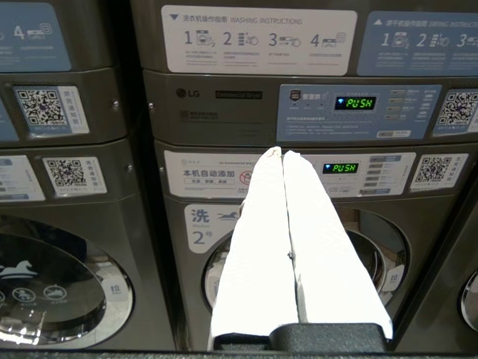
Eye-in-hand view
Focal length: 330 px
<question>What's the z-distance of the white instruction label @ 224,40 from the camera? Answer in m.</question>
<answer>The white instruction label @ 224,40 sits about 0.489 meters away.</answer>
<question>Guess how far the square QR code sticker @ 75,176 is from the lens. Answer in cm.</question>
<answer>62.5 centimeters from the camera.</answer>
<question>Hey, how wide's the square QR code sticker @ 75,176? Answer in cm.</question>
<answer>Approximately 9.7 centimeters.</answer>
